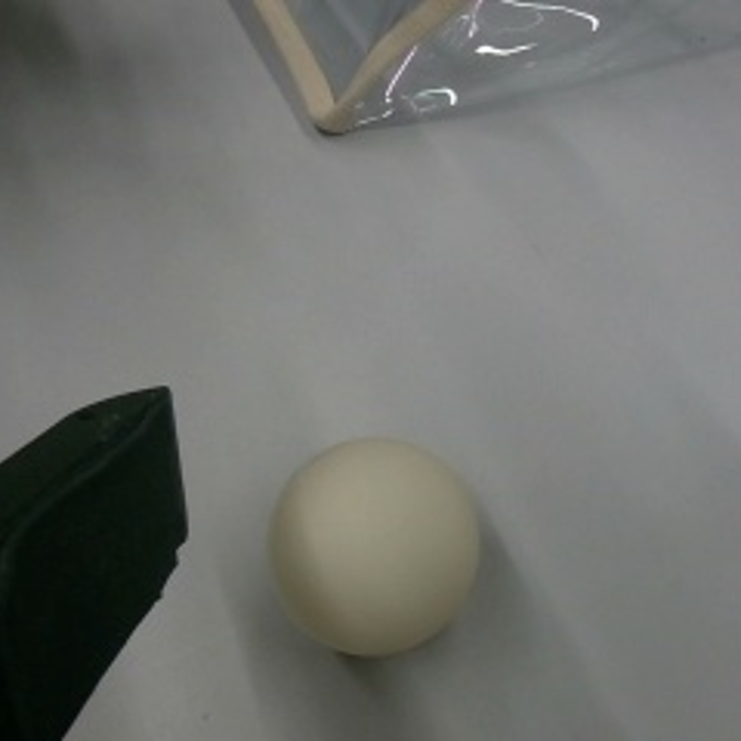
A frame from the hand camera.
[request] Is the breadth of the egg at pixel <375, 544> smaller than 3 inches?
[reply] yes
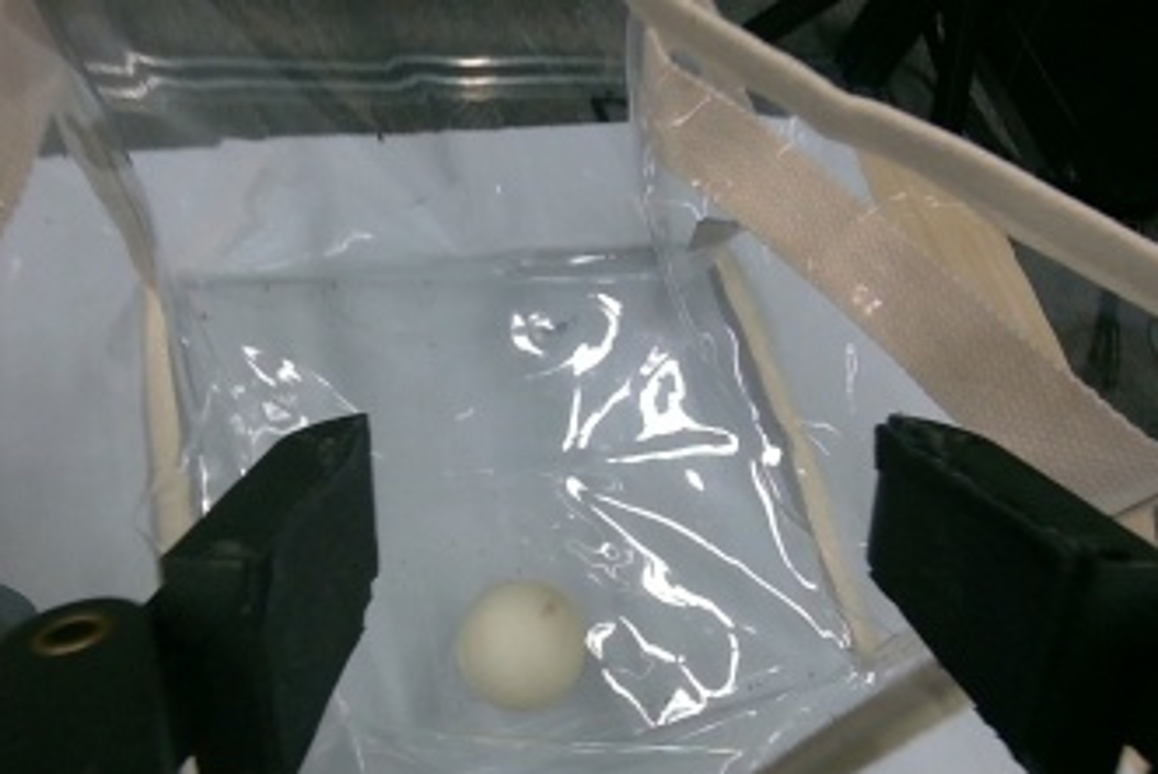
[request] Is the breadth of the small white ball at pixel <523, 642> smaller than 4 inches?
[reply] yes
